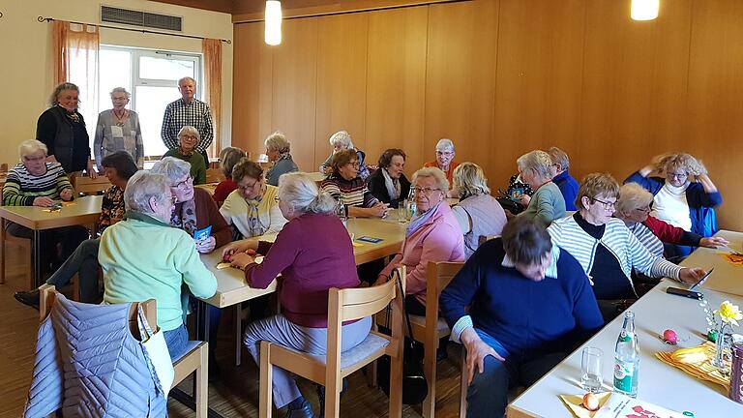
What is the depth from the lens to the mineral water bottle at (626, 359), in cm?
165.6
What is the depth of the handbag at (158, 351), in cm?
206.8
